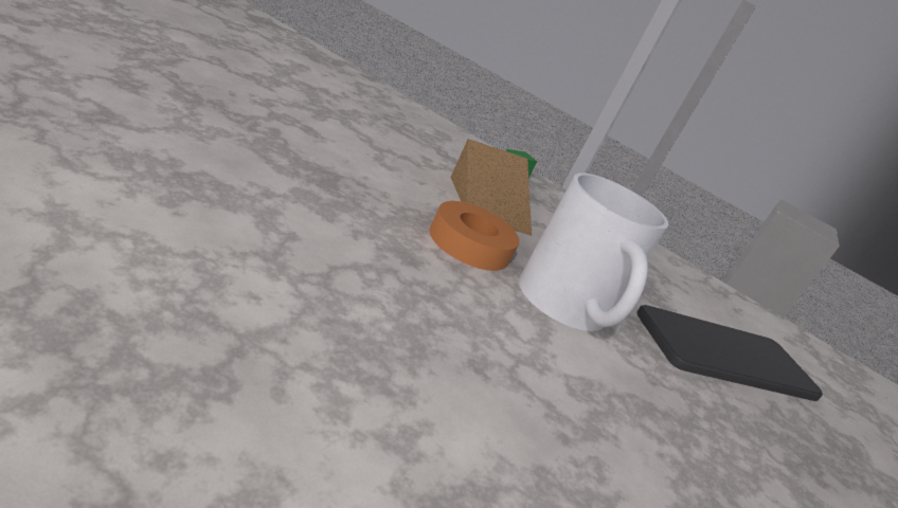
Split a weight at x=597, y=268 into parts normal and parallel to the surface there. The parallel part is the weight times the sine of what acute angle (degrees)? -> 90 degrees
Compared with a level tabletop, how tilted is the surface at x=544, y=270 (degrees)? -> 90 degrees
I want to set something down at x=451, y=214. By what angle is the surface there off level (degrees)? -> 0 degrees
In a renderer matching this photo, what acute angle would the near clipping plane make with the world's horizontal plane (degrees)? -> 64 degrees
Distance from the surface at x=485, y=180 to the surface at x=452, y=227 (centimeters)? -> 12 cm
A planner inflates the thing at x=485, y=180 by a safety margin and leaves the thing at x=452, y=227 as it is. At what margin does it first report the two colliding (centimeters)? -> 2 cm
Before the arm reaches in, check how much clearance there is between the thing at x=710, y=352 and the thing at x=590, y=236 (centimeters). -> 3 cm
